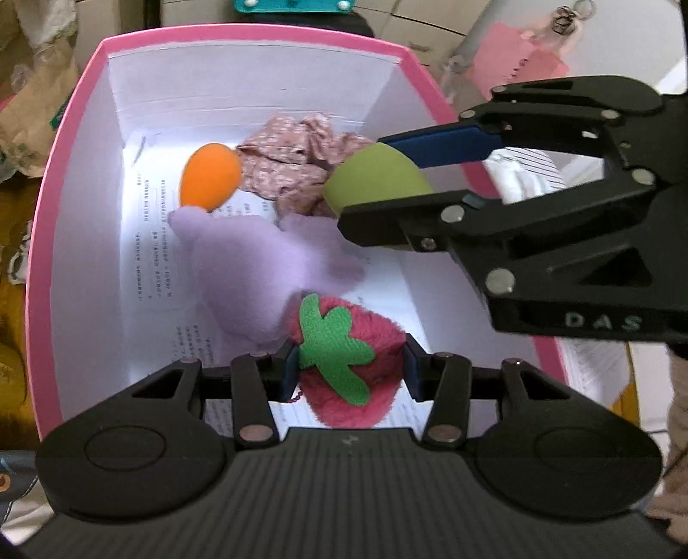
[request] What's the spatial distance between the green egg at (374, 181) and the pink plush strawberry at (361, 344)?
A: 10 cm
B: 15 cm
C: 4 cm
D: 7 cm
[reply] D
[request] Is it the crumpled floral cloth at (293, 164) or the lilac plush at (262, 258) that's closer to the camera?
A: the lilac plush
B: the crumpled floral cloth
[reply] A
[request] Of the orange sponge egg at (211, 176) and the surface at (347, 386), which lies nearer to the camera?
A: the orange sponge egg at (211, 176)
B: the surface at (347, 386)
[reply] B
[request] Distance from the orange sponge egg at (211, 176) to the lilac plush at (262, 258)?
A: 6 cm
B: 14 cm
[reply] A
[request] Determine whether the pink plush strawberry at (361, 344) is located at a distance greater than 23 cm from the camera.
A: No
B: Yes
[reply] A
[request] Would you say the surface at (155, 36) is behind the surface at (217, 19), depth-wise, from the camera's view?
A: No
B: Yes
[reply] A
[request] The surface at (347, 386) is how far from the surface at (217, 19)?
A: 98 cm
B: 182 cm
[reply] A
